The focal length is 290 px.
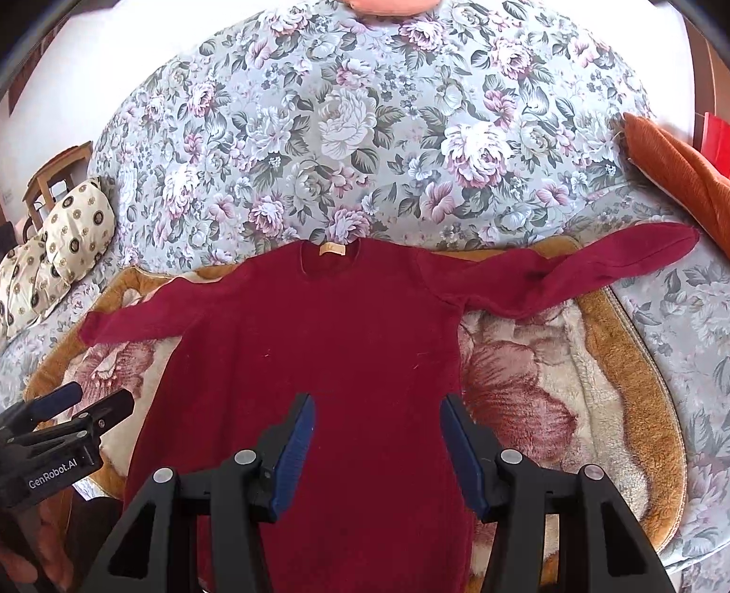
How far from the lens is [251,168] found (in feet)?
1.61

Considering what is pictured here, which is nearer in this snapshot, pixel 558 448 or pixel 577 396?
pixel 558 448

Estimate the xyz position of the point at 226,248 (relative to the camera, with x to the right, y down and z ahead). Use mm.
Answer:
(-281, -103, 543)

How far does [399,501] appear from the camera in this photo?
175mm

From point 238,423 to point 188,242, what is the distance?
47.3cm

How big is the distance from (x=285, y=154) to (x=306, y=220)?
134 millimetres

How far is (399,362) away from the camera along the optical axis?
11.10 inches

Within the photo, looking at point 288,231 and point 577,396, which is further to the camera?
point 288,231

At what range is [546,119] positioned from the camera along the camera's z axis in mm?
364

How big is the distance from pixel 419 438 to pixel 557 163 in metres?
0.47

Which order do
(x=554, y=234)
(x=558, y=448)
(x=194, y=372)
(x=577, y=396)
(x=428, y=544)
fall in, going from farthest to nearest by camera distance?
(x=554, y=234) > (x=194, y=372) > (x=577, y=396) > (x=558, y=448) > (x=428, y=544)

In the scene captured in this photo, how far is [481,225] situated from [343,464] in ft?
1.34

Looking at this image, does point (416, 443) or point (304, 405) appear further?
point (416, 443)

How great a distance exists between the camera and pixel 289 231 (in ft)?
1.67

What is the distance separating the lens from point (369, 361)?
288 mm

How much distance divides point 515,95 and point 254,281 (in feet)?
1.81

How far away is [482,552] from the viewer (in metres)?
0.14

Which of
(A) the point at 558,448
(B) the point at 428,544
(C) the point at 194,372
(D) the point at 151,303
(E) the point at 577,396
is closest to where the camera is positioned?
(B) the point at 428,544

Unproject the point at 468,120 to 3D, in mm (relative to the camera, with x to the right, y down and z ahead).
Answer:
(168, -300, 405)

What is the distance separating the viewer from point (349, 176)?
46.3cm

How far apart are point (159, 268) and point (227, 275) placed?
26.2 cm

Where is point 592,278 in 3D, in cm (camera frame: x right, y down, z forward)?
(27.9, -3.1, 28.2)

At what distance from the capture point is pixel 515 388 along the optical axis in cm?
23.6
